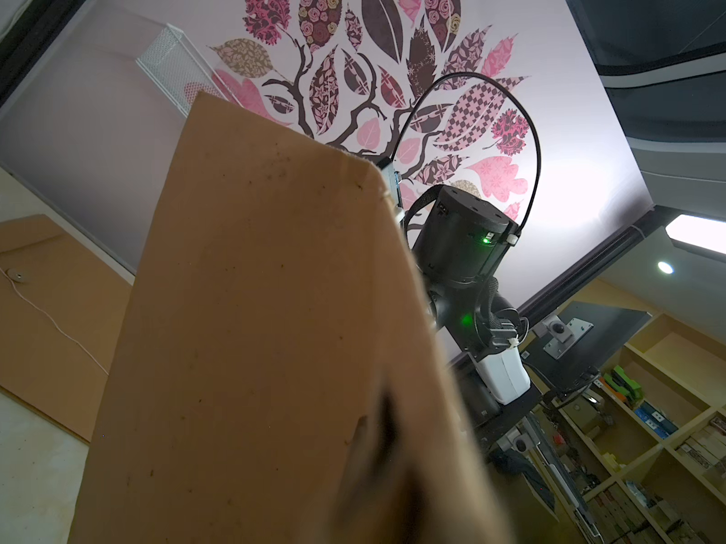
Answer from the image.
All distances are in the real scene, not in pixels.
range the spot at (115, 143) to the spot at (108, 36):
16 cm
camera range to the spot at (108, 36):
51 cm
lens-to-spot at (56, 32) distance:
49 cm
the spot at (95, 187) camera depth:
59 cm
dist the spot at (56, 32) to the spot at (84, 199):
25 cm
the spot at (95, 187)–the spot at (76, 456) distance:
45 cm
